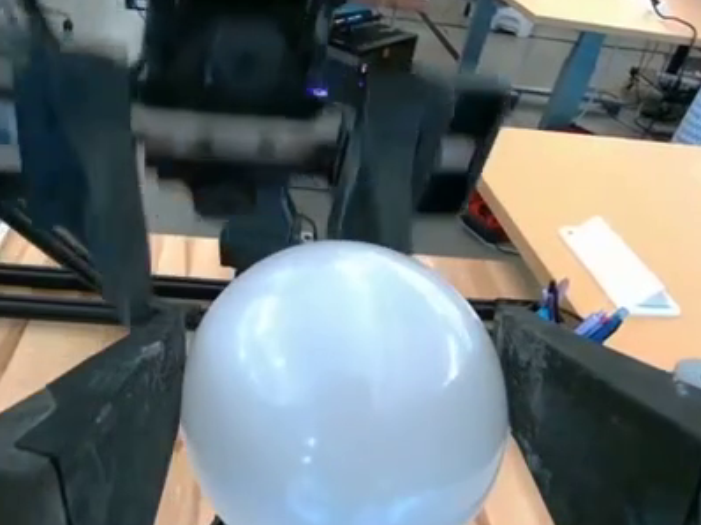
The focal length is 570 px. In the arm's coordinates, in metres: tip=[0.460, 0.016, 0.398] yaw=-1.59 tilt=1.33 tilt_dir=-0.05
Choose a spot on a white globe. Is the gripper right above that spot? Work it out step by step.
White globe: pixel (346, 411)
Spot straight below the gripper: (336, 343)
Offset right in the picture ≈ 0.000 m
Offset up in the picture ≈ -0.018 m
Picture right, in the arm's axes = (cos(yaw), sin(yaw)) = (cos(-1.59), sin(-1.59)) = (-0.019, -1.000)
Picture up, in the arm's axes = (-sin(yaw), cos(yaw)) = (1.000, -0.019)
Move = offset right * picture right + offset up * picture up = 0.000 * (-0.019, -1.000) + (-0.018) * (1.000, -0.019) = (-0.018, 0.000) m
New position = tip + move = (0.460, 0.016) + (-0.018, 0.000) = (0.442, 0.016) m
Distance to move = sqrt((-0.018)^2 + 0.000^2) = 0.018 m
Lined up (within 0.02 m)? 0.018 < 0.02, so yes
